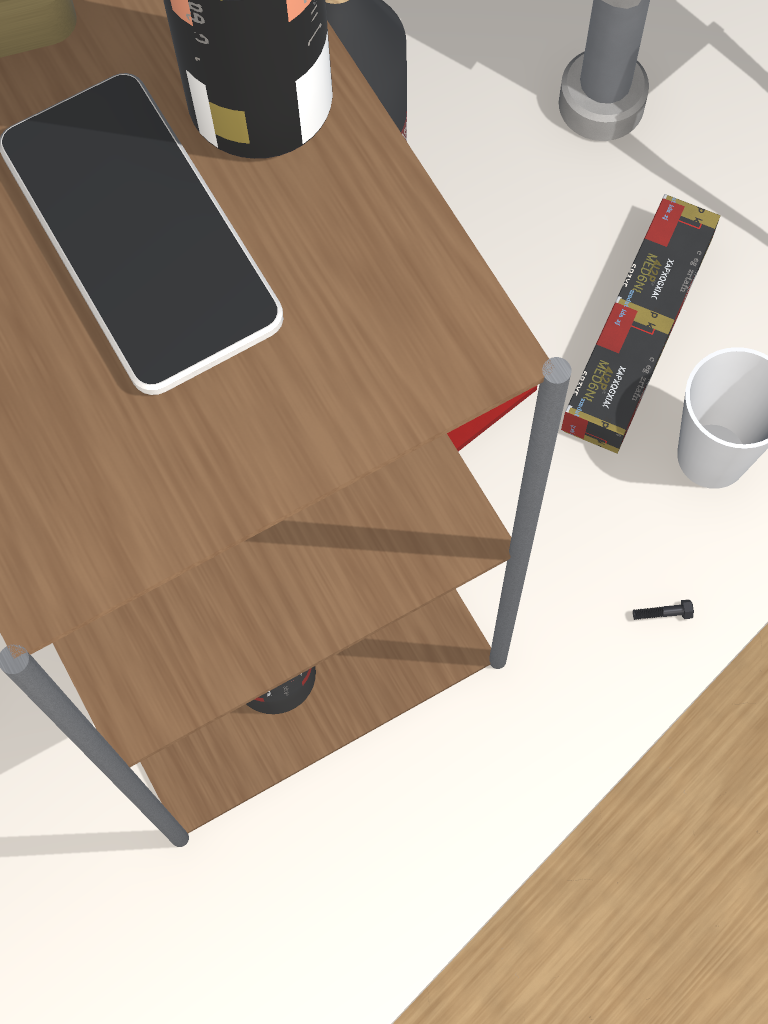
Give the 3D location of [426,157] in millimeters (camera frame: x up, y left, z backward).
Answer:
(285, -34, -1317)

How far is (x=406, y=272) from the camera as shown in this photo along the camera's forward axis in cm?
71.7

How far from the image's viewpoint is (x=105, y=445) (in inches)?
27.27

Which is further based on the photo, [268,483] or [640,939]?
[640,939]

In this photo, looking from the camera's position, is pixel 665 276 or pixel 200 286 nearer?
pixel 200 286

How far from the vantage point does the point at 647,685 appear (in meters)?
1.171

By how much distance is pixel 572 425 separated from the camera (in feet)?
3.997

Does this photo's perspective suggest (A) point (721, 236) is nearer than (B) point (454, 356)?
No

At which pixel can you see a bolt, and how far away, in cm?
(666, 611), 117.9 cm

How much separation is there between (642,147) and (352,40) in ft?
1.180

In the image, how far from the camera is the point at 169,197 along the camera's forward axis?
72.2 centimetres

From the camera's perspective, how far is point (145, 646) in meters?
0.922

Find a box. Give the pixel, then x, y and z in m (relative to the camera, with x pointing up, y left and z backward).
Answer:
[640,324], at (0.140, -0.191, -1.223)

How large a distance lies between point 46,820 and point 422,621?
299 mm

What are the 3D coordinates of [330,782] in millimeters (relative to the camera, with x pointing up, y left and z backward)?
(-190, 38, -1152)

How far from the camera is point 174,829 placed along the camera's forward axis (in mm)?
1078

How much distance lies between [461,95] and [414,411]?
70.7cm

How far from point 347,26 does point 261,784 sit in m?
0.513

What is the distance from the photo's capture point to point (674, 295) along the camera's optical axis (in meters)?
1.230
